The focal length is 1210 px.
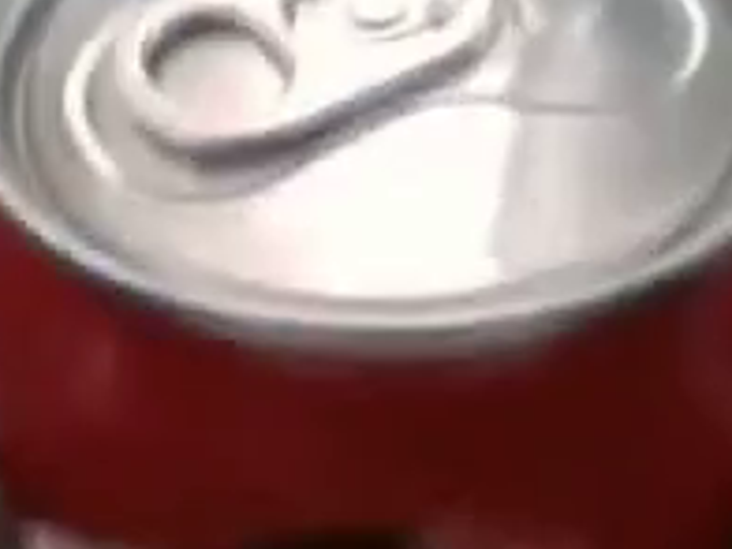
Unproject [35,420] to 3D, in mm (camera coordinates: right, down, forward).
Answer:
(-22, 10, 79)

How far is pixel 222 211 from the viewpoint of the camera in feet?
0.251

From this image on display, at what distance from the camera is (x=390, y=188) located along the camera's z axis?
0.077m

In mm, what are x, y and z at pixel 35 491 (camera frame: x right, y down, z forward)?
(-23, 15, 82)

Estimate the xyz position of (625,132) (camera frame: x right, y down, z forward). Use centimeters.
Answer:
(1.6, -0.9, 8.0)

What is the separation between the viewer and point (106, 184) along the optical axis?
0.255ft

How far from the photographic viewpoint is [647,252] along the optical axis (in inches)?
2.99

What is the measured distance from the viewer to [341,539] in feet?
0.251

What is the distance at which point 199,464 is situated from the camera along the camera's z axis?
0.248 ft

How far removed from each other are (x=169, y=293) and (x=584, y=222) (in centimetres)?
2.6

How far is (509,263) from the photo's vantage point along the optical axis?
7.4 centimetres

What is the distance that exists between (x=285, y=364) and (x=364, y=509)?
11mm

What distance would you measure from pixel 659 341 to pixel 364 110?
0.024 meters

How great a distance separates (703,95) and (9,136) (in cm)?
4.6

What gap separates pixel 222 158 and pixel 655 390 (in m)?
0.031

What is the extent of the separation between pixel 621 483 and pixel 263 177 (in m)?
0.030

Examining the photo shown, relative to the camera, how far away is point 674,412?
7.8 cm

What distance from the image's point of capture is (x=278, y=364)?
0.073m
